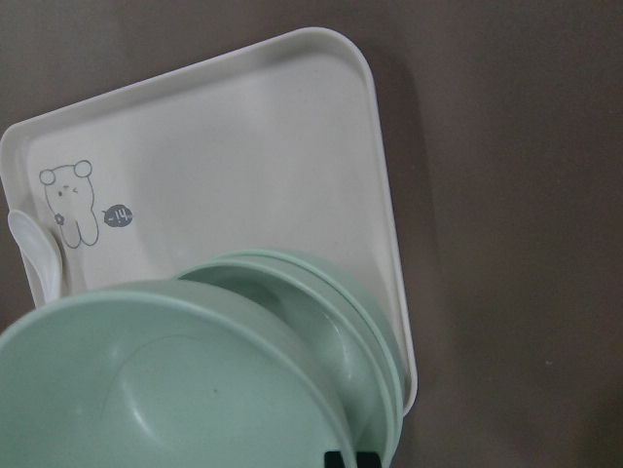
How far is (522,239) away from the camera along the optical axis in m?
0.216

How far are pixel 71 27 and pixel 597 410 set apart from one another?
1.280 ft

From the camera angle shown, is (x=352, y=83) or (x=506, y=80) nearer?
(x=506, y=80)

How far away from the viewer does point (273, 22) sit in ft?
0.808

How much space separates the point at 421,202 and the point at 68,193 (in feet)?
0.867

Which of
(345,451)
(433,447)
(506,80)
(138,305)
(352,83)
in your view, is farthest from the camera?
(433,447)

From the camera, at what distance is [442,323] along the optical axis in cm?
24.1

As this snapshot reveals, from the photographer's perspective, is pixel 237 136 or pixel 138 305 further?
pixel 237 136

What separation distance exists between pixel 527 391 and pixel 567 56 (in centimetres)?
16.1

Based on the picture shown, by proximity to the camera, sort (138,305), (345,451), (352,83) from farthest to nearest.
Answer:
(352,83) → (138,305) → (345,451)

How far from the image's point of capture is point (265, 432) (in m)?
0.197

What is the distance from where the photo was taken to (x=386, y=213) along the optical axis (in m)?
0.237

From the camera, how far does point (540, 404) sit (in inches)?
8.96

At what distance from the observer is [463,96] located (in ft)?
0.701

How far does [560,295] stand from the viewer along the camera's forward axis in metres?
0.214

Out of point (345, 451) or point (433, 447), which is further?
point (433, 447)

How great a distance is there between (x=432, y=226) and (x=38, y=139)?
30.1 cm

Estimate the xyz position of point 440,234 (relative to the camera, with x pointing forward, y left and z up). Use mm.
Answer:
(231, -66, -1)

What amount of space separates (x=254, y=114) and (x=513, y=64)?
0.450 feet

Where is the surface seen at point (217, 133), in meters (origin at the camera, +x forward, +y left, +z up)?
(0.274, 0.058, 0.061)

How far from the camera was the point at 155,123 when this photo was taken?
0.293 meters

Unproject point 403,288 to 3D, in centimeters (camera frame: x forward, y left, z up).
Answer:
(24.3, -4.9, -3.0)

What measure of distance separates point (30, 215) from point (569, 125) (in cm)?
35.6
